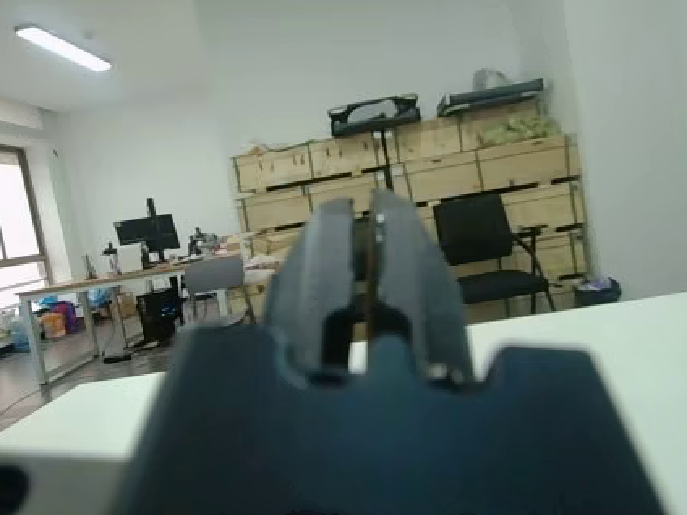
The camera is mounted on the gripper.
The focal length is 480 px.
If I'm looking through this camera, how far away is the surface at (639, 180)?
Close to 283.0 cm.
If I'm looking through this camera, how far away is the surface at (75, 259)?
Close to 530.0 cm.
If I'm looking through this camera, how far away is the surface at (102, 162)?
Close to 515.1 cm.
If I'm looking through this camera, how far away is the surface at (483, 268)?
Close to 325.3 cm.
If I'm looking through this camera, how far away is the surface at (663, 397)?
Close to 39.5 cm.
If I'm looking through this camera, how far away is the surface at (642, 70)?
Close to 275.1 cm.
